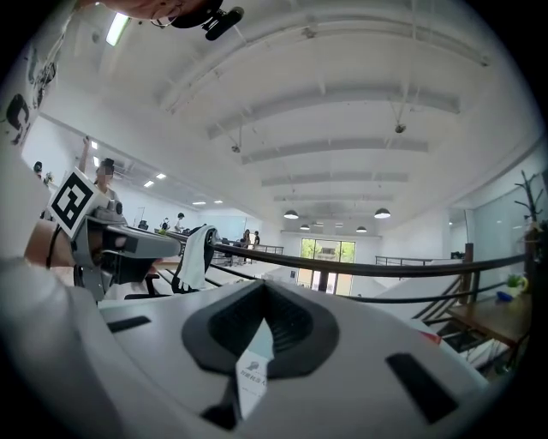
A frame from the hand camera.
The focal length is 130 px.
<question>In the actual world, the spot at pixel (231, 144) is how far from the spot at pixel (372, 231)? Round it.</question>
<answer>Approx. 6.8 metres.</answer>
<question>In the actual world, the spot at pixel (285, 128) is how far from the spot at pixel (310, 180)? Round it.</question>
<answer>Approx. 2.2 metres.</answer>
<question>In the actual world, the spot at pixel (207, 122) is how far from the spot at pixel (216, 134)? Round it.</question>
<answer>Approx. 0.4 metres.</answer>
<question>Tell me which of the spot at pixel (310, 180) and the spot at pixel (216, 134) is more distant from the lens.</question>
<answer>The spot at pixel (310, 180).</answer>
